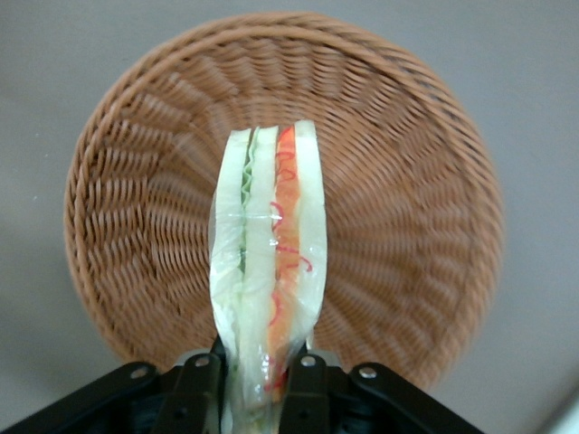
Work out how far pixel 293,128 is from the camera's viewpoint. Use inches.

6.5 inches

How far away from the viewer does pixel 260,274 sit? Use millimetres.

138 millimetres

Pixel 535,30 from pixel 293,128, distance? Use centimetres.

21.1 centimetres

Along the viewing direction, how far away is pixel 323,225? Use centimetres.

14.6 centimetres

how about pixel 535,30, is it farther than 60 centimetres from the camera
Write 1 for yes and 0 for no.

0

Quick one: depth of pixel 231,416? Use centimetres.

12.3 centimetres

